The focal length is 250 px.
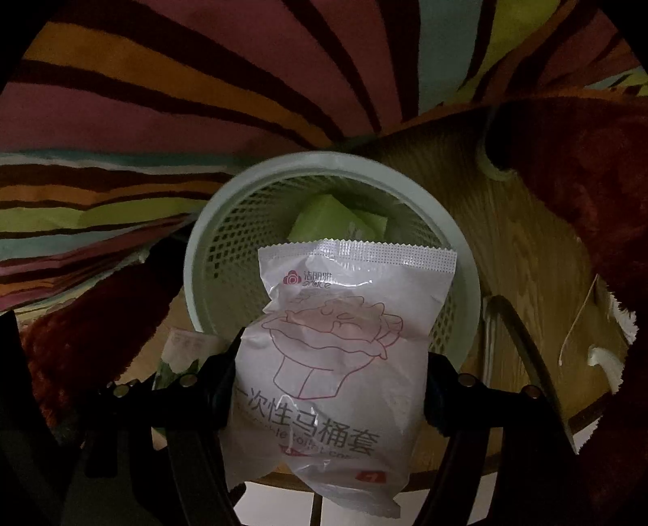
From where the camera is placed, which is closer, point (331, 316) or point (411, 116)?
point (331, 316)

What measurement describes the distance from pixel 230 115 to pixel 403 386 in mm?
144

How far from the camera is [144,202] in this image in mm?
149

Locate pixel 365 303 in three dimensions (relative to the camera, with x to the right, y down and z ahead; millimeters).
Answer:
(17, 16, 108)

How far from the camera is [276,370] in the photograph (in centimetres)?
8.3

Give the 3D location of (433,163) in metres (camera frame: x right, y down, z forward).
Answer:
(0.158, -0.154, 0.327)

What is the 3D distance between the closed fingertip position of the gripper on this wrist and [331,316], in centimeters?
3.5

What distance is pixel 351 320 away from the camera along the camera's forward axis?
96 millimetres

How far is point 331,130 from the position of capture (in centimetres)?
17.8

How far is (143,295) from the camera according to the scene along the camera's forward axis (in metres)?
0.286

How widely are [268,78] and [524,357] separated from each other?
341 millimetres

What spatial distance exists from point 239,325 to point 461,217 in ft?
1.136

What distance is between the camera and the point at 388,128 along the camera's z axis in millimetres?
199

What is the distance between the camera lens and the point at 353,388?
0.076 metres

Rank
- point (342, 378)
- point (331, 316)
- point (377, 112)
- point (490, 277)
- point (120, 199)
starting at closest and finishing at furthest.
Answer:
1. point (342, 378)
2. point (331, 316)
3. point (120, 199)
4. point (377, 112)
5. point (490, 277)

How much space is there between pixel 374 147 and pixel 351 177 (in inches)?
8.71

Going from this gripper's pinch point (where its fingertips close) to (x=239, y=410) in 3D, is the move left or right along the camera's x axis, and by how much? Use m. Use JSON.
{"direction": "left", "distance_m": 0.035}

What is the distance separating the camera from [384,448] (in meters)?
0.067

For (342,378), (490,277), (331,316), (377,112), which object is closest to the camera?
(342,378)

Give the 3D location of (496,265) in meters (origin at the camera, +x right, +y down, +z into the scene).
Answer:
(0.280, -0.001, 0.346)

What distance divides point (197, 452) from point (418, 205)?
0.526ft

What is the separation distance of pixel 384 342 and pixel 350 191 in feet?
0.710

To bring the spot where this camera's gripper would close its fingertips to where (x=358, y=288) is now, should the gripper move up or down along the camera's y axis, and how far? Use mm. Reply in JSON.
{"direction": "up", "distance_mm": 26}

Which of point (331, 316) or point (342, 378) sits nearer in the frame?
point (342, 378)

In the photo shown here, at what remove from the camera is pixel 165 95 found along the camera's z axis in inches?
2.52

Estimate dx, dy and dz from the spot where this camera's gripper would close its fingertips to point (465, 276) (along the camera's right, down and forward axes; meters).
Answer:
(0.093, -0.029, 0.023)

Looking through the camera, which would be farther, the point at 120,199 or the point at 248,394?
the point at 120,199
